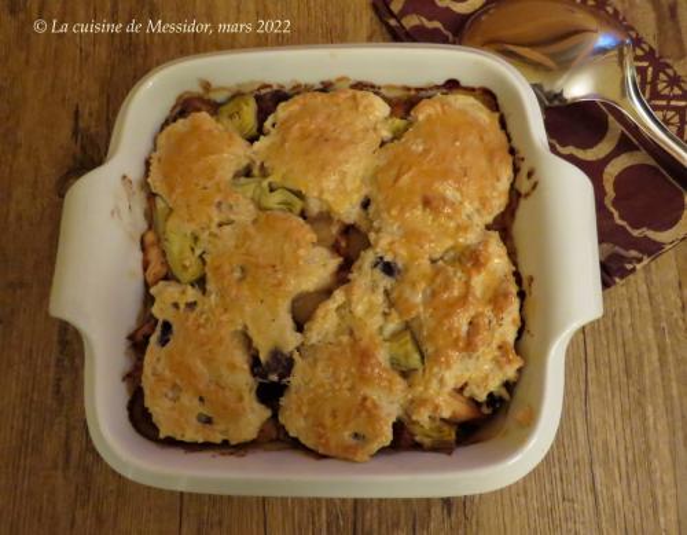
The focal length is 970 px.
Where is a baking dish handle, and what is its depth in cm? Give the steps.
Position in the image: (572, 249)
Edges: (568, 162), (576, 329)
Apparent size = √((576 − 568)² + (329 − 162)²) = 167 px
True size ≈ 8.6 cm
Distance from the camera = focal length × true size ÷ apparent size = 970 × 8.6 ÷ 167 = 50.0 cm
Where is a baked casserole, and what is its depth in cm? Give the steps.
Position in the image: (327, 270)
Edges: (129, 405), (509, 149)
Apparent size = √((509 − 129)² + (405 − 149)²) = 458 px
True size ≈ 24.6 cm
Distance from the camera = focal length × true size ÷ apparent size = 970 × 24.6 ÷ 458 = 52.1 cm
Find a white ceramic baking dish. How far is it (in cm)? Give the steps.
Position in the image: (293, 473)
Edges: (54, 284), (598, 284)
Apparent size = 598 − 54 = 544 px
True size ≈ 28.6 cm
Distance from the camera = focal length × true size ÷ apparent size = 970 × 28.6 ÷ 544 = 51.0 cm
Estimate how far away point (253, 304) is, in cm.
51.9
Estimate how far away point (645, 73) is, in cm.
60.8
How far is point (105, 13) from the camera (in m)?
0.636
